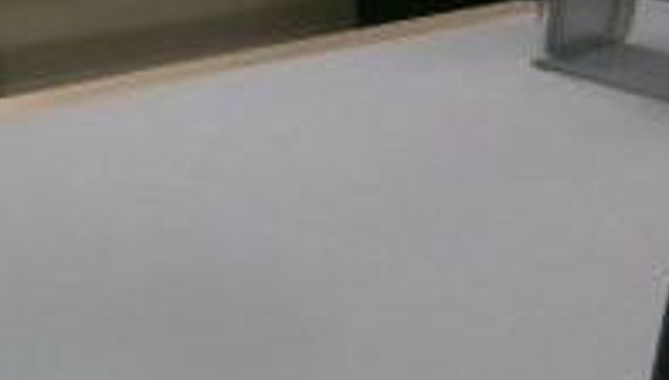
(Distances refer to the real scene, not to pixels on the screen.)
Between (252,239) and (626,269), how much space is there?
14.0 centimetres

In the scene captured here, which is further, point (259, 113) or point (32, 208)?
point (259, 113)

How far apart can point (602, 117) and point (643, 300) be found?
18.6 cm

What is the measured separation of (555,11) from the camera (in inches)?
19.28

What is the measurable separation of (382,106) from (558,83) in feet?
0.40

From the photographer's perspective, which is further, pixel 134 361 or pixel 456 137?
pixel 456 137

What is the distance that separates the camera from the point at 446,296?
0.26m

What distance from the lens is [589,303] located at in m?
0.27

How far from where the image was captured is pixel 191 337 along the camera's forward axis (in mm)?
233

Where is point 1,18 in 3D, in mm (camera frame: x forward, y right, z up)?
(1402, -654, 339)

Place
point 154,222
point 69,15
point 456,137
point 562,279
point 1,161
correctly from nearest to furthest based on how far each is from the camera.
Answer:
1. point 562,279
2. point 154,222
3. point 1,161
4. point 456,137
5. point 69,15

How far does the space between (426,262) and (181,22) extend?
1505mm

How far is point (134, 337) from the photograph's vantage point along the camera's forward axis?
0.759ft

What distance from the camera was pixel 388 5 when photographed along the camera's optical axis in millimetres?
1523

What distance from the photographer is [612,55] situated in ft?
1.70

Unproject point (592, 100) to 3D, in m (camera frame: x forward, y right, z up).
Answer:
(0.457, 0.147, 0.050)

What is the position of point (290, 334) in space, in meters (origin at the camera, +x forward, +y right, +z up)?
(0.238, -0.015, -0.047)

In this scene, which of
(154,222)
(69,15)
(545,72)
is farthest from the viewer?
(69,15)

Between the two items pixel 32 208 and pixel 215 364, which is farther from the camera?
pixel 32 208

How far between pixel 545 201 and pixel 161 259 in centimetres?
16.9

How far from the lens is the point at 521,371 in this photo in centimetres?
22.9

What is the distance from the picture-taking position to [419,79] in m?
0.49

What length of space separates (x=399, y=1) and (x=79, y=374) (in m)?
1.40
